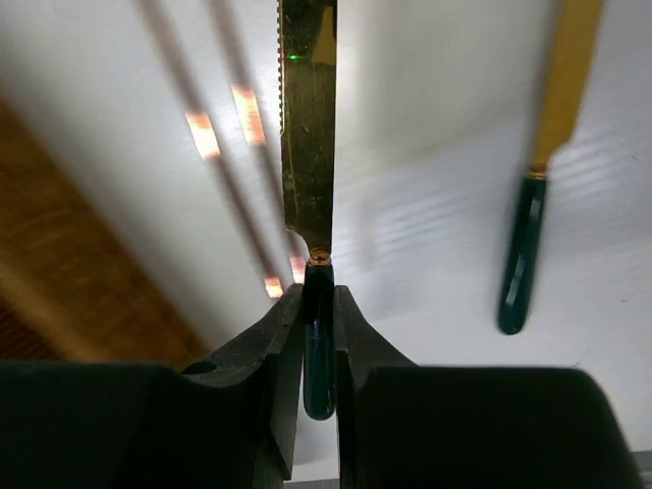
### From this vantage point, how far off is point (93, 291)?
20.4 centimeters

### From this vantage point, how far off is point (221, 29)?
15.7 centimeters

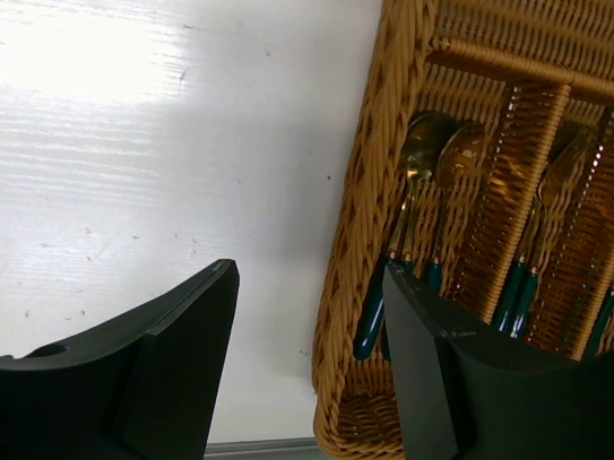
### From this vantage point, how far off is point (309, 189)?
29.2 centimeters

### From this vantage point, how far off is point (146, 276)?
29.0 centimeters

